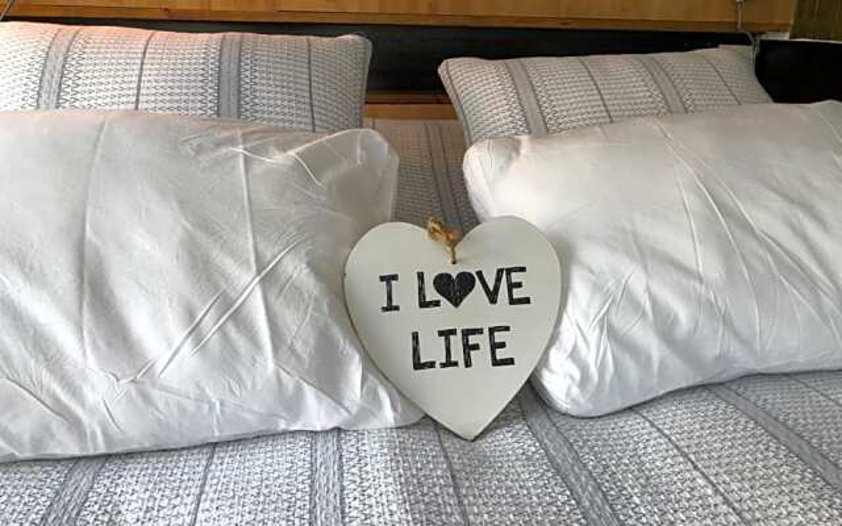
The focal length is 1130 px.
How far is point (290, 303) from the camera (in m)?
1.48
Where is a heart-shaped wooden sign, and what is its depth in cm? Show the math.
Position in the image: (455, 314)
Endpoints: (345, 283), (547, 341)
Size in pixels = √((547 - 345)² + (341 - 283)²) = 210 px
Actual size ≈ 29.3 cm
Depth = focal length · actual size / size in pixels = 1130 · 29.3 / 210 = 157.7 cm
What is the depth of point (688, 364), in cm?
157.8
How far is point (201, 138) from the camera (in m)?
1.58
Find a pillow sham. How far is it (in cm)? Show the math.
Position in the image: (595, 88)
Endpoints: (453, 99), (755, 78)
Size in pixels = √((755 - 453)² + (99 - 78)²) = 303 px
Actual size ≈ 54.6 cm
Depth = focal length · actual size / size in pixels = 1130 · 54.6 / 303 = 203.6 cm
